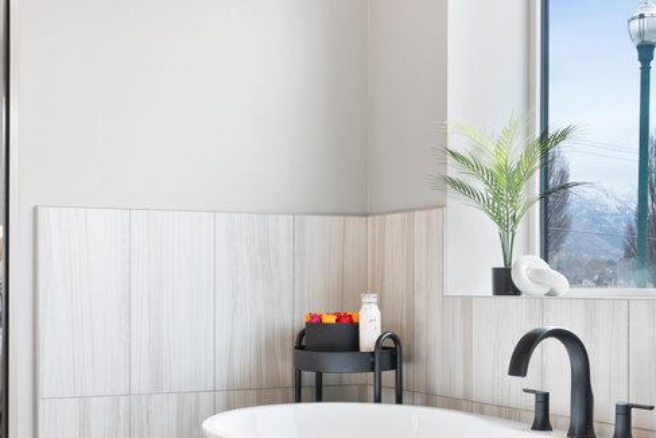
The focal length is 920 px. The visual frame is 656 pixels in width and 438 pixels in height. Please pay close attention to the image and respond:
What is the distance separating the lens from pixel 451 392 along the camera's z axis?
2.95 m

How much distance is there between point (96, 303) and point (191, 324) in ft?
1.10

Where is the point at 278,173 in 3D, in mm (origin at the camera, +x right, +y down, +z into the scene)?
(-175, -156, 3200)

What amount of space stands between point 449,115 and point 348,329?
750mm

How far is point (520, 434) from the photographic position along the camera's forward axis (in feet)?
8.03

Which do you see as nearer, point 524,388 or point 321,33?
point 524,388

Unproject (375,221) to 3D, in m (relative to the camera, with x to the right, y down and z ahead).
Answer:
(0.16, 0.01, 3.33)

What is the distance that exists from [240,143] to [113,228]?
0.55 m

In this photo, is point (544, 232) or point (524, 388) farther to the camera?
point (544, 232)

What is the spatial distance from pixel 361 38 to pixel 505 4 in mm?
506

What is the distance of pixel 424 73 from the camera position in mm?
3148

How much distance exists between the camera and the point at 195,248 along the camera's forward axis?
298 cm

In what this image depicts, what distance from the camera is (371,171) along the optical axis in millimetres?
3386

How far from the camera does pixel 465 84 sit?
311 centimetres

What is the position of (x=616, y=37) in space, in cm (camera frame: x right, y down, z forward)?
(85, -54, 299)

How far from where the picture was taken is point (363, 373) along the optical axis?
3.28m

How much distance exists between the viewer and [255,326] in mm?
3088

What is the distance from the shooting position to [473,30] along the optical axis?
3148mm

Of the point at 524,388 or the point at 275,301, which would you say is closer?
the point at 524,388

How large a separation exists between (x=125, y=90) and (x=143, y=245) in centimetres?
50

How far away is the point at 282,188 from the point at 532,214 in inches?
32.7
